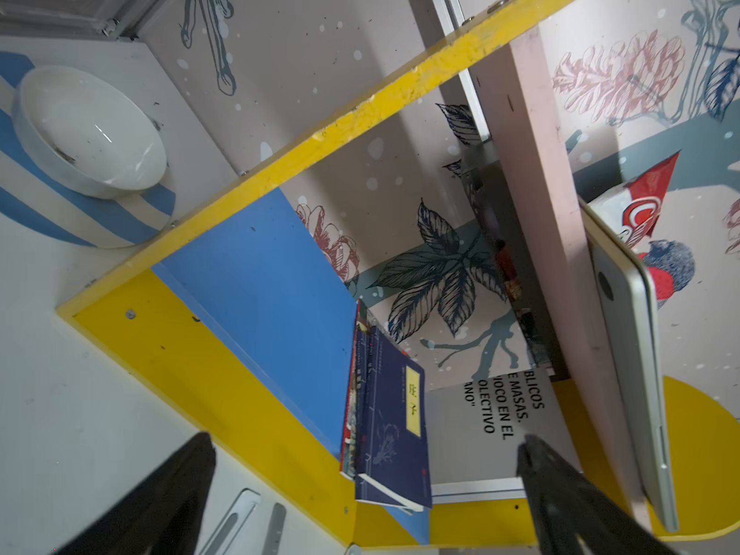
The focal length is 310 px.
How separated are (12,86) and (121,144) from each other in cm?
9.0

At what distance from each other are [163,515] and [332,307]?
0.352 metres

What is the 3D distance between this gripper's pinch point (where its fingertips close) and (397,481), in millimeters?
326

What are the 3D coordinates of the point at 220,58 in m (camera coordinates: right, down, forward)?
(-0.247, -0.339, 0.509)

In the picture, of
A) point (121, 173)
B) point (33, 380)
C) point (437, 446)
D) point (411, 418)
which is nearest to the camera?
point (33, 380)

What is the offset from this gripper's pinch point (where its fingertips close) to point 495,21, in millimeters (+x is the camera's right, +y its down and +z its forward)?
(52, -149, 32)

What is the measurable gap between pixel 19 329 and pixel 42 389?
0.051m

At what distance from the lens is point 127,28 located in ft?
1.555

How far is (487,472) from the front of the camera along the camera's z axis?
0.428m

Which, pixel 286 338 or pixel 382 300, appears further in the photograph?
pixel 382 300

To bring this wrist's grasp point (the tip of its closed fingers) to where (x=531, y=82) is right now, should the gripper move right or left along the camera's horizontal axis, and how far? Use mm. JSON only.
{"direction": "right", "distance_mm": 72}

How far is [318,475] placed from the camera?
0.488 metres

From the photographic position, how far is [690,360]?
0.651 m

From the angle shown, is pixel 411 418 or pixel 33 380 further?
pixel 411 418

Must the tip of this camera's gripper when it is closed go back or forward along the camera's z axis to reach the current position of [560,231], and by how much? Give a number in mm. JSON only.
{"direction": "forward", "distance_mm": 77}

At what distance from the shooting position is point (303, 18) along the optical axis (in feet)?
1.541

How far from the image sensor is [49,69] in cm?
27.7

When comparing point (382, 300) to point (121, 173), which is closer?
point (121, 173)

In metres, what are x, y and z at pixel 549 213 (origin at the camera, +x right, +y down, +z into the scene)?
(0.105, -0.035, 0.182)

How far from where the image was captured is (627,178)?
0.512 meters

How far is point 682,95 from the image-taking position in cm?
44.3

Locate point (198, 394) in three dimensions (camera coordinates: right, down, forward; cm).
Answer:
(-20.0, 12.7, 36.6)

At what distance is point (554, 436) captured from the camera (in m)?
0.420

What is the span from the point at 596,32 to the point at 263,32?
48.6cm

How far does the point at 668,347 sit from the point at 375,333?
64.2 cm

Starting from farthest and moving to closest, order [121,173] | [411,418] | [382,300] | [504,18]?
1. [382,300]
2. [411,418]
3. [121,173]
4. [504,18]

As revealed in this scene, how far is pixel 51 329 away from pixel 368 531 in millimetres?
493
